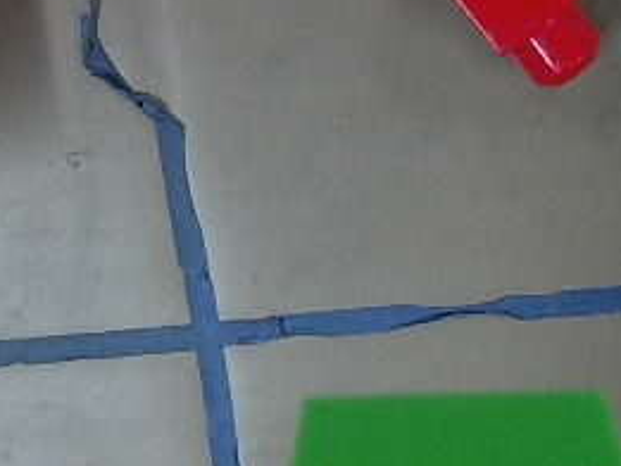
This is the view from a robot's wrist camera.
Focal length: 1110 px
Tell me the distance between the point at (610, 196) and the point at (84, 169).
(A) 7.1 in
(B) 10.3 in
=> (A)
How far is the point at (158, 74) from me, looking through this camera?
(A) 15.0 in
(B) 24.8 in
=> (A)
How far into the scene is the point at (84, 169), counting from the camera?
(A) 15.5 in
(B) 29.2 in
=> (A)
From this vantage point, how far off is the point at (267, 367)?
(A) 74.5 in
(B) 34.5 in
(C) 160.9 in
(D) 15.9 in
=> (D)
What is the distance between the camera and the point at (610, 196)?
(A) 14.7 in
(B) 30.2 in
=> (A)
